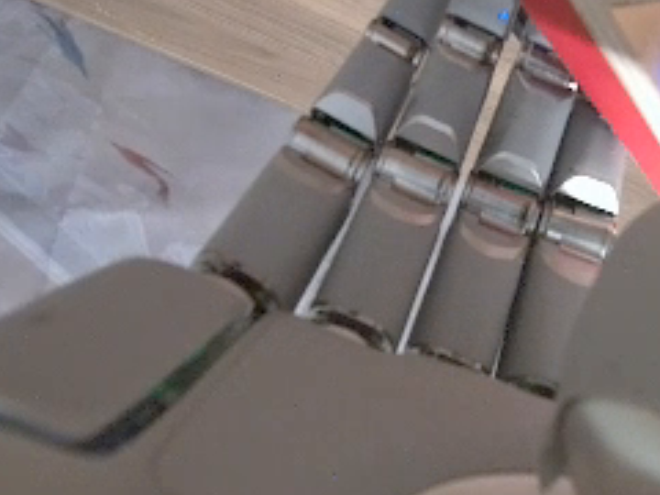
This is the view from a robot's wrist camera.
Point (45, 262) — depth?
0.498 metres
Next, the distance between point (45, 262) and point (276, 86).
0.198 metres
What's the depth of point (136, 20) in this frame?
0.482 metres
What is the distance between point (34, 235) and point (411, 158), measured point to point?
0.445 metres
